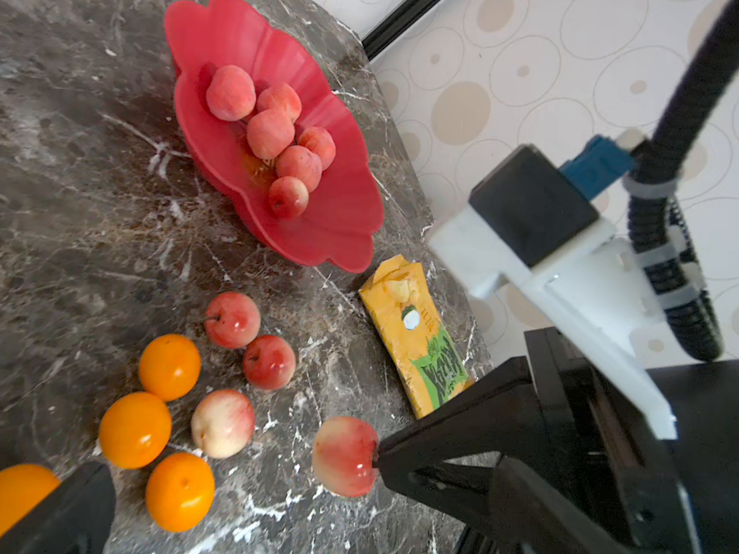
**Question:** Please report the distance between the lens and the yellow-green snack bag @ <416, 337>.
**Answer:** 44.7cm.

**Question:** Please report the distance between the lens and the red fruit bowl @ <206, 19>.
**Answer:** 28.7cm.

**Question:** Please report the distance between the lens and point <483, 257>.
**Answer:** 14.3cm.

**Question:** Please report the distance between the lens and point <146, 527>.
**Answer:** 18.2cm.

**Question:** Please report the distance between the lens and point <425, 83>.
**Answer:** 77.2cm.

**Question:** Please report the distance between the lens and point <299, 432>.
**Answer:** 29.0cm.

